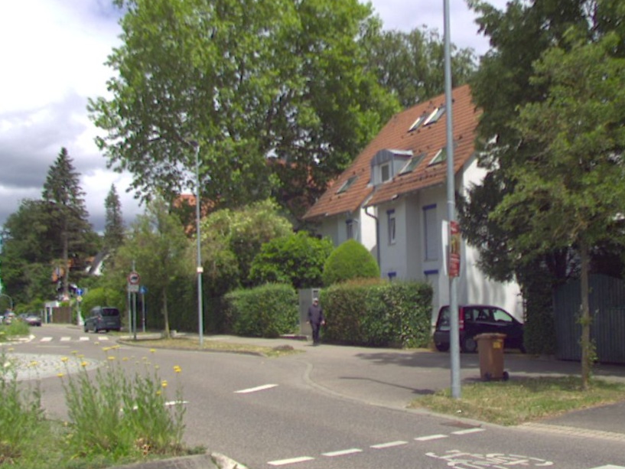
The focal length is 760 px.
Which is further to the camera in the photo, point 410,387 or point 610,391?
point 410,387

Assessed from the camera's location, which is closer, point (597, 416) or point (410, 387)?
point (597, 416)

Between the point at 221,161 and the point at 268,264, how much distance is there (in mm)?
14602

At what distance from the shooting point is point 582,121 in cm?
1304

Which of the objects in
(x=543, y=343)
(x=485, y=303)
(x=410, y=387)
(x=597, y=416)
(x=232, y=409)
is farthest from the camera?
(x=485, y=303)

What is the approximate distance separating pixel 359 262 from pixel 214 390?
51.3 feet

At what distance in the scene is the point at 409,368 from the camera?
18.3 m

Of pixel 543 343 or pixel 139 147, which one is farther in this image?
pixel 139 147

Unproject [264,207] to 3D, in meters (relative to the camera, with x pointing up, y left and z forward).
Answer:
(1.30, 2.45, 39.61)

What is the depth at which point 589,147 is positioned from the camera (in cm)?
1232

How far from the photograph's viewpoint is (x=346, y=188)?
3847cm

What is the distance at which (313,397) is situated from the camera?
41.9ft

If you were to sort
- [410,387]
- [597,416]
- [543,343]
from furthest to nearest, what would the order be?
[543,343] > [410,387] > [597,416]

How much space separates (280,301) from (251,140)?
1234 centimetres

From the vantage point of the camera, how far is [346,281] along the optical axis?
94.5 feet

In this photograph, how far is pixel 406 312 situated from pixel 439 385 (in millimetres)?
10819

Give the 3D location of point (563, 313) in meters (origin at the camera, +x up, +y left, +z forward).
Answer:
(-1.92, -6.27, 18.88)

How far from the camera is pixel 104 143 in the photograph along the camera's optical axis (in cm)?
4726

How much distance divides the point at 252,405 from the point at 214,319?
96.8 feet

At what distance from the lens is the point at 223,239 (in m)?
40.2

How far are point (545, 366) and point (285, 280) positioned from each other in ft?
61.8

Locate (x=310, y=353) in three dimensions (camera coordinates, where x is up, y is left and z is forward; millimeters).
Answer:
(-3906, 55, 25606)

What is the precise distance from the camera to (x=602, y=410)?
10.5 metres
